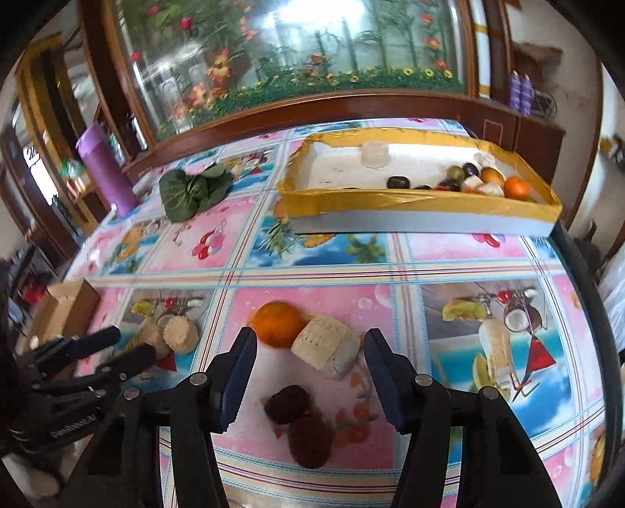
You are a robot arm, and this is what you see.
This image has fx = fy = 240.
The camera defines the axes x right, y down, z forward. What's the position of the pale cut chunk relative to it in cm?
(1.0, 4.1, 12.4)
